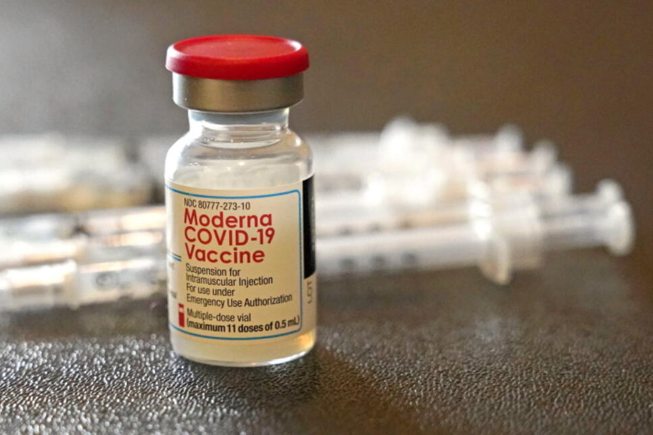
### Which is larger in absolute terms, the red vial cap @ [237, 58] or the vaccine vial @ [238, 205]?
Probably the vaccine vial.

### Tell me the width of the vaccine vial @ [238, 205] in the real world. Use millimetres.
I'd put it at 21 millimetres.

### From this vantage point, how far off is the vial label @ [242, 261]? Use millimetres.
That's 220 millimetres.

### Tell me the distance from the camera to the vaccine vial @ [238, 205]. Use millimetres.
217 millimetres, roughly.

